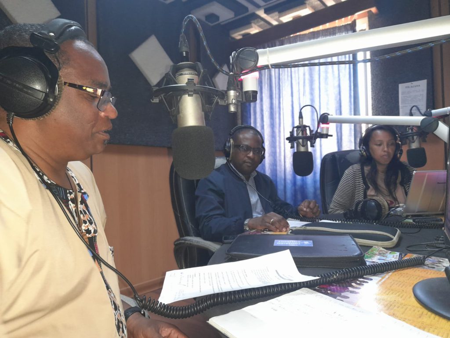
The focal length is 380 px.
<question>The printed script page @ (230, 277) closer than the eyeglasses @ (97, 92)?</question>
<answer>Yes.</answer>
<question>Depth to point (263, 55), please.</question>
<answer>70.6 centimetres.</answer>
<question>What's the range from the camera to the black foam windscreen @ (193, 151)?</question>
<answer>75.6 centimetres.</answer>
<question>Estimate the camera's range to the studio microphone @ (190, 115).</question>
<answer>68.7 centimetres.</answer>
<question>Which is more close to camera, point (49, 264) or point (179, 155)?</question>
<answer>Point (49, 264).</answer>
<question>what depth is point (33, 126) at</question>
<answer>72.5 centimetres.</answer>
